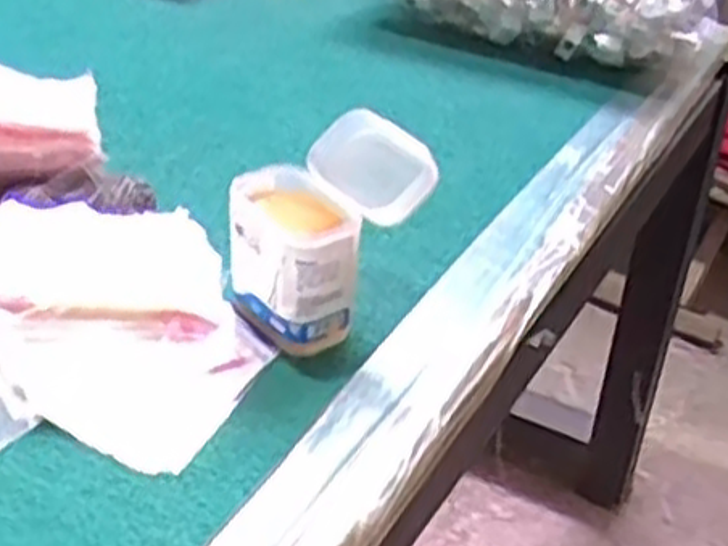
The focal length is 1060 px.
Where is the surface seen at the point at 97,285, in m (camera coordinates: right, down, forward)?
(-0.126, 0.006, 0.513)

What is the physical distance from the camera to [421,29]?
868 millimetres

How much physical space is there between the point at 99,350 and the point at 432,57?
0.423 meters

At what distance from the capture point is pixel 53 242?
53.1 cm

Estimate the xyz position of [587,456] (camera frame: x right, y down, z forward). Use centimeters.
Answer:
(26.0, 21.4, 123.6)

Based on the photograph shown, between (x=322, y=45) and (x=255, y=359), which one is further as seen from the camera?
(x=322, y=45)

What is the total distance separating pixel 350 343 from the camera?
1.732 ft

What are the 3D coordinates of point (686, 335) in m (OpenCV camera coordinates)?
(0.469, 0.091, 1.528)

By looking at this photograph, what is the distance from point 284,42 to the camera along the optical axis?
33.02 inches

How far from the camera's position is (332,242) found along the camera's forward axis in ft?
1.606

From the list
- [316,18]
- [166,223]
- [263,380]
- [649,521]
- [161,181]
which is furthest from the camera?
[649,521]

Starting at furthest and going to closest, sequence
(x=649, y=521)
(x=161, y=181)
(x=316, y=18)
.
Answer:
(x=649, y=521) → (x=316, y=18) → (x=161, y=181)

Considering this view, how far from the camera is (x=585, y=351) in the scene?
1498mm

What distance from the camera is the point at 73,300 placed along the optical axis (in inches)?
19.92

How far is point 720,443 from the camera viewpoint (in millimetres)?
1384

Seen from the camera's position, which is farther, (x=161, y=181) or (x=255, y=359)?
(x=161, y=181)

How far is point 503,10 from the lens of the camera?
829 mm

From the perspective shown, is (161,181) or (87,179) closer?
(87,179)

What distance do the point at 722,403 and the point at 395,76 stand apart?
2.865ft

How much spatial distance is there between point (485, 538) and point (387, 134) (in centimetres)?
78.8

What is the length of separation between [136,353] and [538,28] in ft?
1.522

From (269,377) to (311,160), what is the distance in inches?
4.62

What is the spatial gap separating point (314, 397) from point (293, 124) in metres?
0.287
